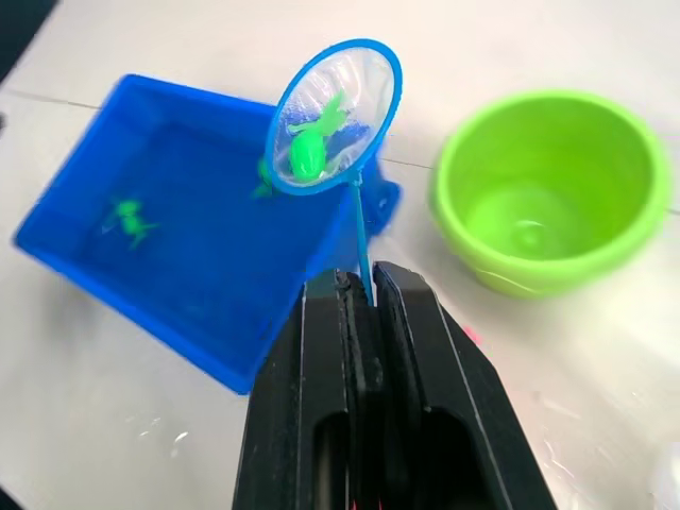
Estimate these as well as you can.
The green fish at pixel [309, 150] — depth, in meters?
=> 0.183 m.
Seen from the camera, which is farther off, point [75, 321] or point [449, 192]?
=> Point [75, 321].
Taking 0.03 m as the threshold, is point [272, 374] beyond it from the camera?
=> Yes.
Let me check the distance from point [429, 324] to the green fish at pixel [309, 150]. Give it in meters.
=> 0.131 m.
What is the depth value of point [429, 324], in meters?
=> 0.067 m.
How far would I have to move to get from point [351, 54] to point [75, 321] in a straight line, in meters?
=> 0.407 m.
Report the depth value at point [78, 308]. Give it in meters.
=> 0.436 m.
what is distance of point [351, 54] to the camera
Give it in meters.
=> 0.184 m.
